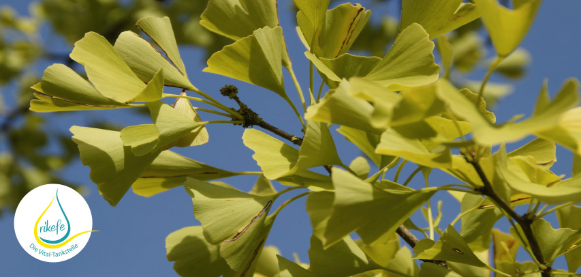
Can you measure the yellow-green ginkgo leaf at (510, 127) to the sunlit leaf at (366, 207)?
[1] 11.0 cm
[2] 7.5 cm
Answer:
[2]
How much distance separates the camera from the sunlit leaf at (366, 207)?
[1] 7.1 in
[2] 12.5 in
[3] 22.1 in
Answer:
[2]
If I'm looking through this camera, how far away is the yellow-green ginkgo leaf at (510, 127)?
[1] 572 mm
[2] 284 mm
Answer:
[2]
